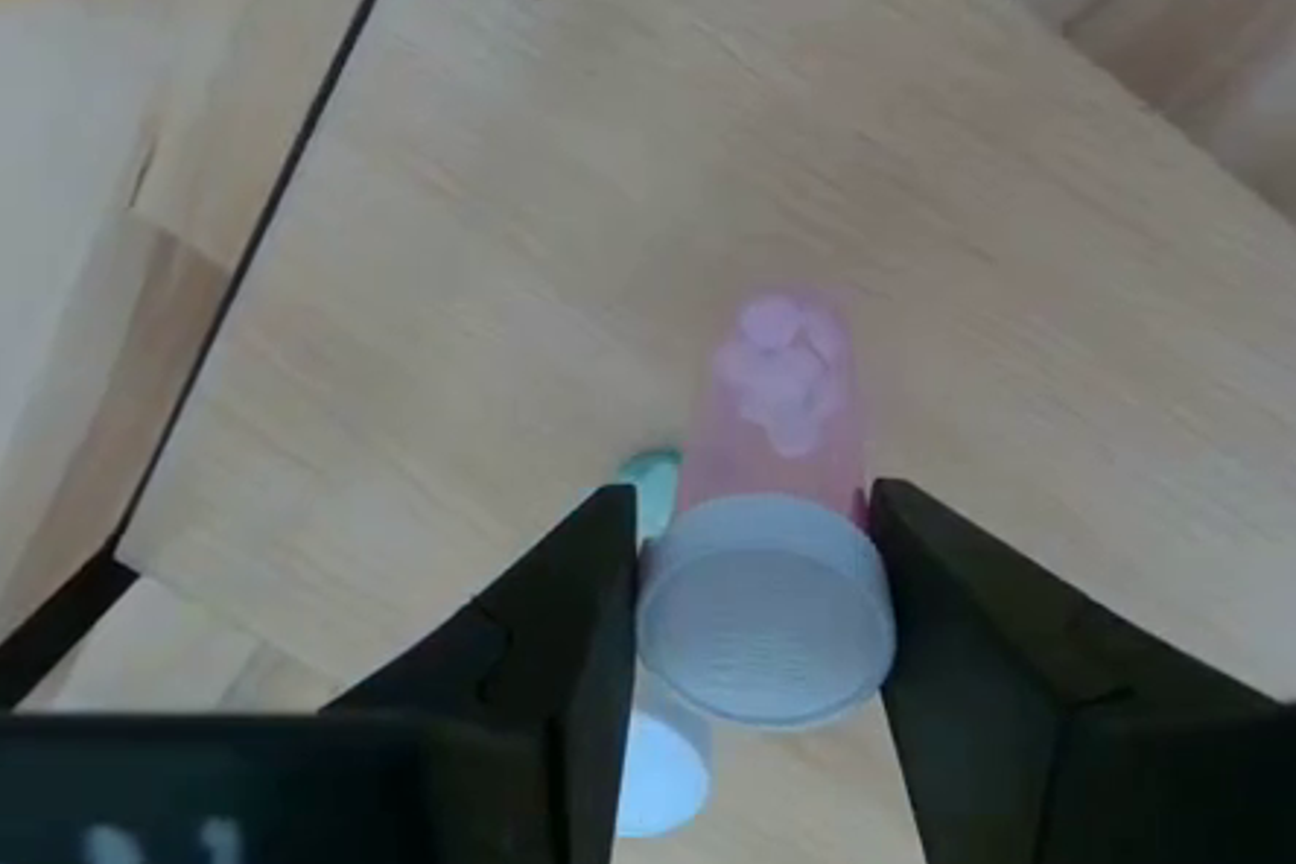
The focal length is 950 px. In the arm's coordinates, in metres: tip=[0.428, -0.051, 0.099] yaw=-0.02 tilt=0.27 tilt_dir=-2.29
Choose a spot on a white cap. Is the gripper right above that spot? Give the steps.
White cap: at (766, 617)
Going straight down, the gripper lands at: (740, 523)
Error right in the picture ≈ 0.004 m
Error up in the picture ≈ 0.006 m, after correcting for the viewing angle (in raw pixels, the point is below the landing spot)
Picture right, in the arm's axes = (cos(yaw), sin(yaw)) = (cos(-0.02), sin(-0.02)) = (1.000, -0.020)
Picture up, in the arm's axes = (-sin(yaw), cos(yaw)) = (0.020, 1.000)
Move = error right × picture right + error up × picture up = 0.004 × (1.000, -0.020) + 0.006 × (0.020, 1.000) = (0.004, 0.006) m
Target = tip + move = (0.428, -0.051) + (0.004, 0.006) = (0.432, -0.045) m
Length of the move = √(0.004² + 0.006²) = 0.007 m
Lined up (within 0.02 m)? 0.007 < 0.02, so yes
